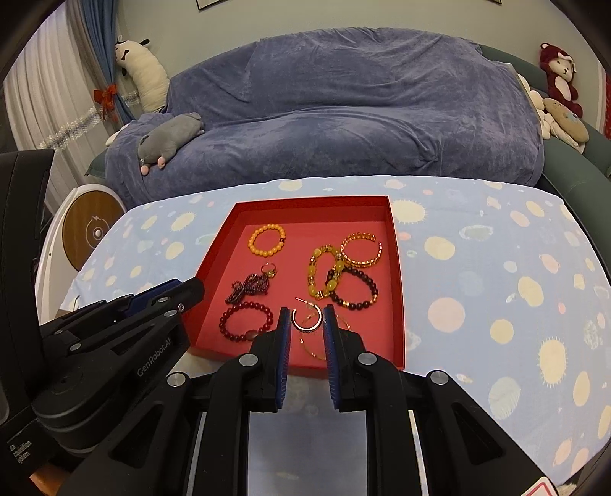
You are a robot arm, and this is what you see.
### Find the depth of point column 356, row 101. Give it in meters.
About 0.964 meters from the camera.

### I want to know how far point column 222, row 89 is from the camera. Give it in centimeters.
About 112.5 centimeters.

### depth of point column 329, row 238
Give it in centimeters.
Around 34.7 centimeters.

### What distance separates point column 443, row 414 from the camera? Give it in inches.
1.9 inches or so.

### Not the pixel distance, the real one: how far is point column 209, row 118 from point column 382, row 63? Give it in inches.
Roughly 41.7 inches.

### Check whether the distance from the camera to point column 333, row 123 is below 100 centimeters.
Yes

